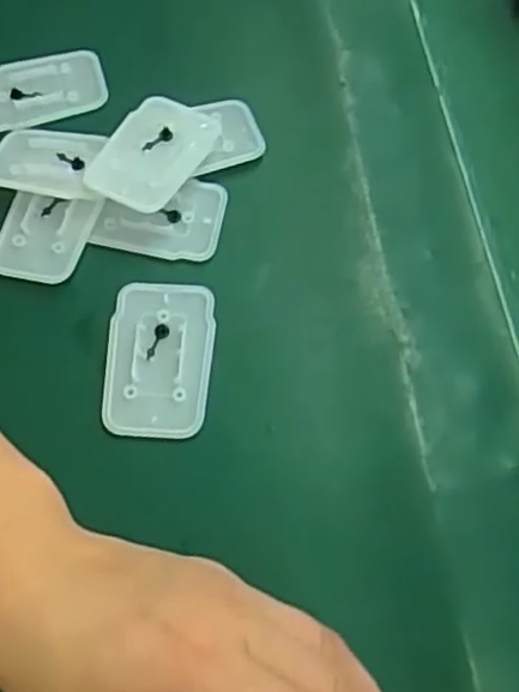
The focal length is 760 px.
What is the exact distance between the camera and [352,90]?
0.382 m

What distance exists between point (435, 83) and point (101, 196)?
0.604 ft

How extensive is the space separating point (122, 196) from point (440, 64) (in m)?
0.187

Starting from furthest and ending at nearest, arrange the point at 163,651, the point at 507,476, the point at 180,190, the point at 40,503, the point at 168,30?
the point at 168,30 → the point at 180,190 → the point at 507,476 → the point at 40,503 → the point at 163,651

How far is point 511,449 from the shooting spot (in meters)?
0.319

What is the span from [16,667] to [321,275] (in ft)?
0.642

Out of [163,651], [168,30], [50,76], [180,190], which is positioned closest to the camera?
[163,651]

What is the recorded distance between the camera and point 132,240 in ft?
1.160

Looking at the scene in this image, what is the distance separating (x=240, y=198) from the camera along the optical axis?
0.361m

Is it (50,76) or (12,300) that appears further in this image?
(50,76)

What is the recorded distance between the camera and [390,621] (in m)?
0.304

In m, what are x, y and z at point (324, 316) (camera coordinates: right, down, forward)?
(0.028, -0.014, 0.338)

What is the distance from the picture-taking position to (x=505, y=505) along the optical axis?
1.035 ft

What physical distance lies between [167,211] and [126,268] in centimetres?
3.3

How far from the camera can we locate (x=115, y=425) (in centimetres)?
32.0

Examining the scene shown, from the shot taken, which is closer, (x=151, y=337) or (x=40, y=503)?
(x=40, y=503)

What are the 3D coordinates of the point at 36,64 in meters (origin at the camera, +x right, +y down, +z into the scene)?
(-0.120, -0.151, 0.390)

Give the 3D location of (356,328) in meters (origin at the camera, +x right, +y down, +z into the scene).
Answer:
(0.042, -0.009, 0.334)

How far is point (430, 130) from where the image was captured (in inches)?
14.86

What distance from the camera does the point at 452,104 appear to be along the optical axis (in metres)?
0.387

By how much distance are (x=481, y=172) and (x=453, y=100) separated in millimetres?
45

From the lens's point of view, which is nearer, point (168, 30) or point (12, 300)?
point (12, 300)

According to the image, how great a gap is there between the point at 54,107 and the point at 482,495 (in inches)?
10.70
